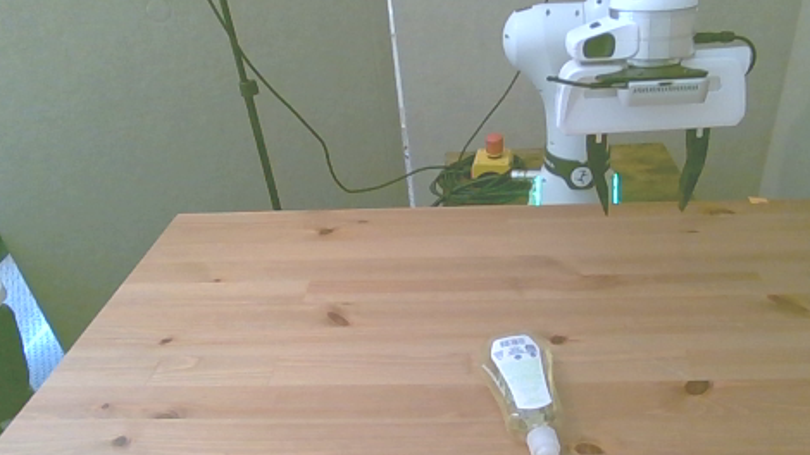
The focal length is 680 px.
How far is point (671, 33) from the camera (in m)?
0.647
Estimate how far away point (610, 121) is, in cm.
71.3
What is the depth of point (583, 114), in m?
0.711
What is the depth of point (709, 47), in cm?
69.0
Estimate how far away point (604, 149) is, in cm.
73.5
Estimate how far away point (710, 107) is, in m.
0.704
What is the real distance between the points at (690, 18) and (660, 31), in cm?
3.2
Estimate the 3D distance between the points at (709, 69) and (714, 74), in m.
0.009
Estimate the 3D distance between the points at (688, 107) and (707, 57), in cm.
5.2
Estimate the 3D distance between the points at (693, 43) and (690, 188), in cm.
16.2
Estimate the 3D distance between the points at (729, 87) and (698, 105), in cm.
3.5
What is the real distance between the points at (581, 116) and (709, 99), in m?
0.132
